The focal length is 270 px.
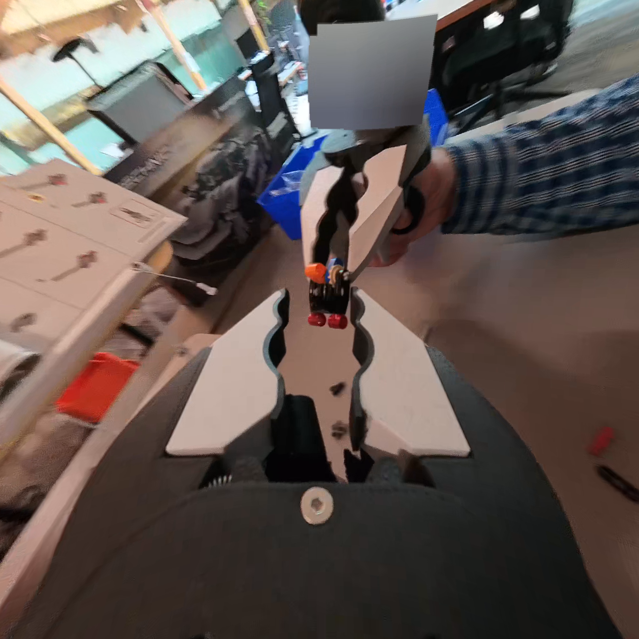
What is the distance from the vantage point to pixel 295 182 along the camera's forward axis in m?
0.48

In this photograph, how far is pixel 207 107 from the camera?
487 mm

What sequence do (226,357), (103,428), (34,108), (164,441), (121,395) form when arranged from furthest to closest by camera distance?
(34,108), (121,395), (103,428), (226,357), (164,441)

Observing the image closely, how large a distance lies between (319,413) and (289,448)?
0.07 metres

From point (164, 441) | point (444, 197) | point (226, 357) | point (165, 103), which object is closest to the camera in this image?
point (164, 441)

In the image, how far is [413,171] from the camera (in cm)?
15.9

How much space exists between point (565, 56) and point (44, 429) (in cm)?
490.3

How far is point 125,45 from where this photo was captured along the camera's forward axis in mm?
4603

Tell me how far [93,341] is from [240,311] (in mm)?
231

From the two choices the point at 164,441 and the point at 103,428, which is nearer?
the point at 164,441

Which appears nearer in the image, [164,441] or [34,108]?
[164,441]

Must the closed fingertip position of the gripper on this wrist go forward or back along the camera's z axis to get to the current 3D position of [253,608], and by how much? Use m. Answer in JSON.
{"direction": "back", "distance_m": 0.113}

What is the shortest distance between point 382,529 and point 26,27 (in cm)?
730.2

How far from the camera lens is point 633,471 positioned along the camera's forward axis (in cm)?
17.3

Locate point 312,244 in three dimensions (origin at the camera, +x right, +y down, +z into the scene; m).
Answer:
(-0.004, -0.045, 0.161)

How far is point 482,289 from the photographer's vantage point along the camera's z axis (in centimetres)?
29.9

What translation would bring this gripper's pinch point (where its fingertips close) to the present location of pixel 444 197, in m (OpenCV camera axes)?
(0.114, -0.097, 0.094)

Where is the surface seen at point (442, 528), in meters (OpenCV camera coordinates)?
(0.021, 0.036, 0.046)

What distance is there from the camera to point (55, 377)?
255mm

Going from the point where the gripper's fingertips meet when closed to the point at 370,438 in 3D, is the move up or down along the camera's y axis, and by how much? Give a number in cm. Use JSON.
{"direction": "down", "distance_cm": 4.6}

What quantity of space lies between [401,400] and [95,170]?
6.86 meters

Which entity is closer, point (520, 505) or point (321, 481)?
point (520, 505)

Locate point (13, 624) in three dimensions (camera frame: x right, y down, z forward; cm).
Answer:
(-34.8, 34.7, 30.5)

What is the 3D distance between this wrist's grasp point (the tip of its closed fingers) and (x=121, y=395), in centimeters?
52.6

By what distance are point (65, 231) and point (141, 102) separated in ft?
1.71

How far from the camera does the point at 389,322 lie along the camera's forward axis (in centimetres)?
10.6

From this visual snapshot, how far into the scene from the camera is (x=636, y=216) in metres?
0.26
